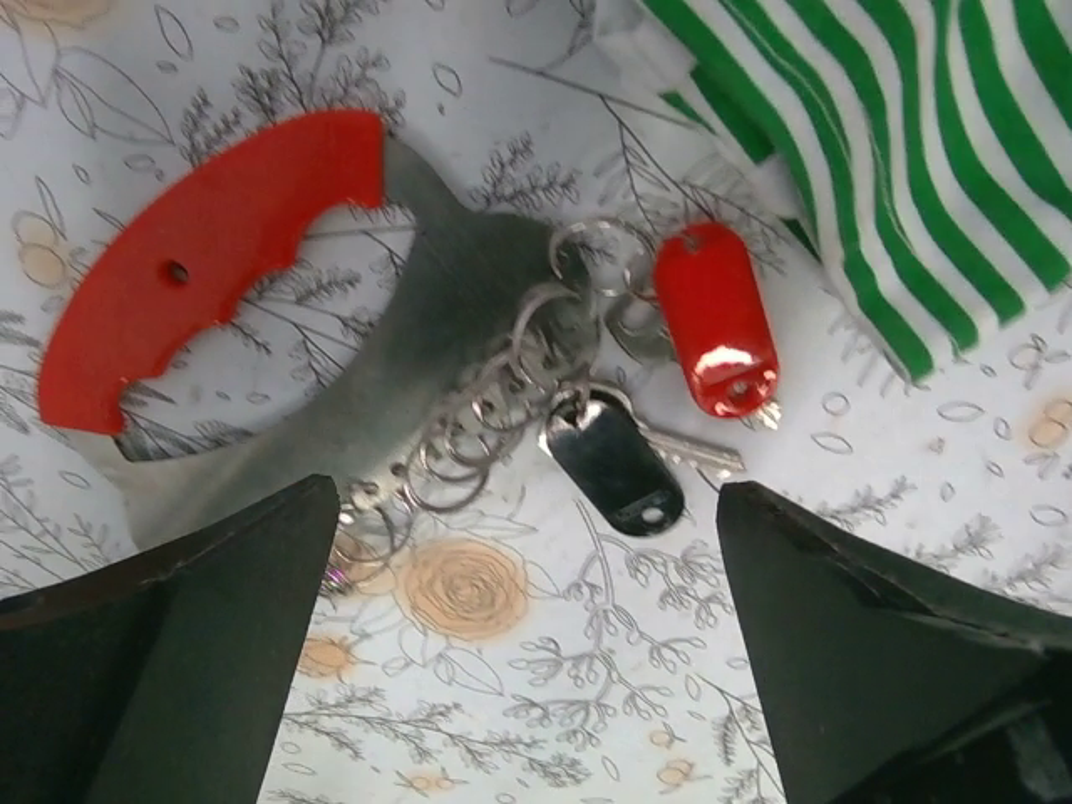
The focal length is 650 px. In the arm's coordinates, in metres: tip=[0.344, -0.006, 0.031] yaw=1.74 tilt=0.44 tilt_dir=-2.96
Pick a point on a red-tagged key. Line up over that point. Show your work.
Red-tagged key: pixel (706, 280)
Where the gripper would land: (525, 444)
Gap right in the picture ≈ 0.039 m
Gap up in the picture ≈ 0.046 m
Picture right, in the arm's axes = (cos(yaw), sin(yaw)) = (cos(1.74), sin(1.74)) = (-0.168, 0.986)
Picture up, in the arm's axes = (-sin(yaw), cos(yaw)) = (-0.986, -0.168)
Move = gap right × picture right + gap up × picture up = 0.039 × (-0.168, 0.986) + 0.046 × (-0.986, -0.168) = (-0.052, 0.031) m
Goal = tip + move = (0.344, -0.006) + (-0.052, 0.031) = (0.292, 0.025) m
Distance to move = √((-0.052)² + 0.031²) = 0.061 m
Already lined up (within 0.02 m)? 0.061 ≥ 0.02, so no
